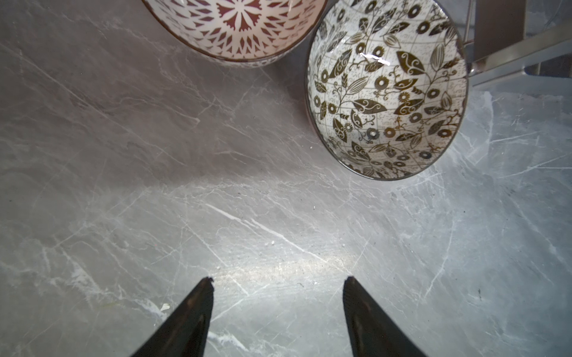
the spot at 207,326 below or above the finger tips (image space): Below
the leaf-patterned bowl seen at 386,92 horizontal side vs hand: Right
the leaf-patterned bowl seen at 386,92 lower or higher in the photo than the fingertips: Higher
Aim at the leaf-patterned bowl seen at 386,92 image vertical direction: Up
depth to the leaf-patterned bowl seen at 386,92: 6.9 inches
